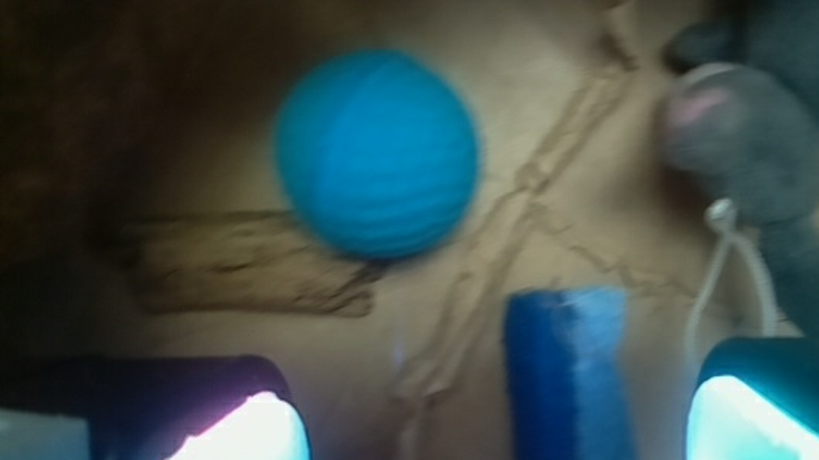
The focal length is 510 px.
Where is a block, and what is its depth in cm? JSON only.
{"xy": [575, 429], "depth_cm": 11.2}
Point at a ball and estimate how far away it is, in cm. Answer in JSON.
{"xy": [378, 154], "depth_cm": 10.9}
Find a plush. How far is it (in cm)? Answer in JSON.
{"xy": [784, 127], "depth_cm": 11.4}
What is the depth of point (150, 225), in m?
0.126
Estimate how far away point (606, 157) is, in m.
0.136
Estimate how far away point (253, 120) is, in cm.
13.0
